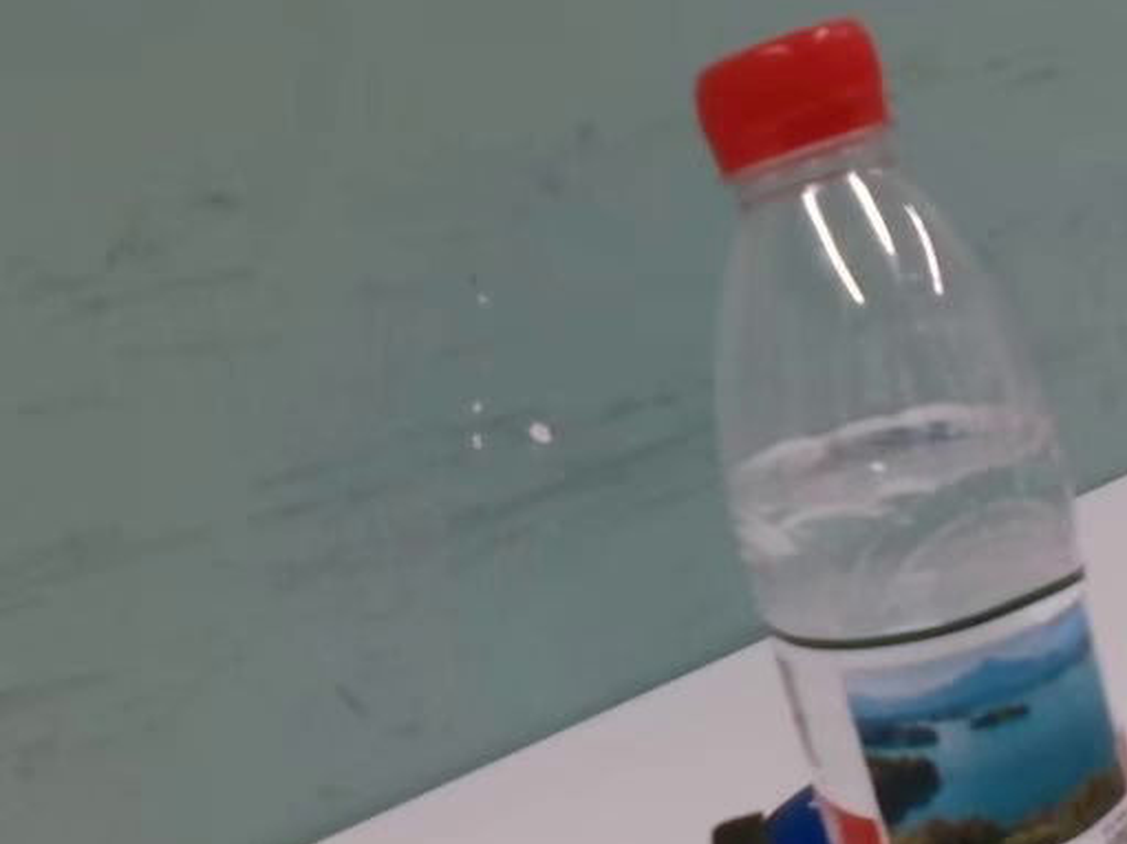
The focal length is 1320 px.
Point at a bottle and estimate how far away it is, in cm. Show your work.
Location: (898, 492)
Edges: (739, 539), (1058, 443)
Size in the image = √((1058 - 739)² + (539 - 443)²) = 333 px
Real size ≈ 6.0 cm
Depth = focal length · real size / size in the image = 1320 · 6.0 / 333 = 23.8 cm
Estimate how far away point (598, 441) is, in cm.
55.3
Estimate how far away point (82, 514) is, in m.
0.468
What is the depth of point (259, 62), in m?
0.472
